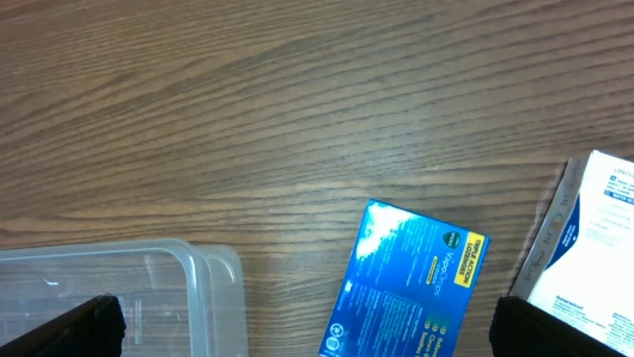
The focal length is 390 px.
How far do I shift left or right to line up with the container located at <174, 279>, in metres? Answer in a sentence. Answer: Lining my fingers up with the container located at <174, 279> takes a sideways move of 0.106 m left.
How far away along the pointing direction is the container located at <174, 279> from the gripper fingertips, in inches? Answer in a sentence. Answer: The forward offset of the container located at <174, 279> from the gripper's fingertips along the gripper's pointing direction is 7.2 in.
